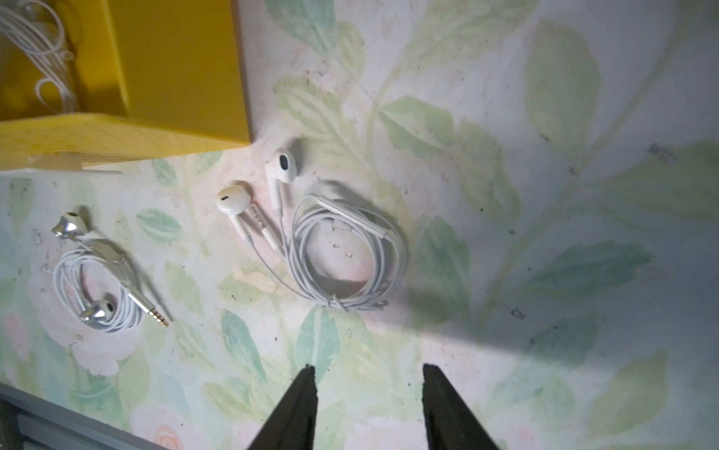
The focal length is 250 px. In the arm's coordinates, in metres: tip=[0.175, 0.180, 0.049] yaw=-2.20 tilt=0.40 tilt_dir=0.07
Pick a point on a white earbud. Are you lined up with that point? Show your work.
White earbud: pixel (281, 169)
Going straight down, the gripper lands at: (384, 324)
Error right in the picture ≈ -0.051 m
Error up in the picture ≈ 0.075 m
Picture right, in the arm's axes = (cos(yaw), sin(yaw)) = (cos(-2.20), sin(-2.20)) = (-0.589, -0.808)
Picture up, in the arm's axes = (-sin(yaw), cos(yaw)) = (0.808, -0.589)
Move = error right × picture right + error up × picture up = -0.051 × (-0.589, -0.808) + 0.075 × (0.808, -0.589) = (0.091, -0.003) m
Goal = tip + move = (0.175, 0.180) + (0.091, -0.003) = (0.266, 0.177) m
Length of the move = √(0.091² + (-0.003)²) = 0.091 m
Lined up (within 0.02 m)? 0.091 ≥ 0.02, so no
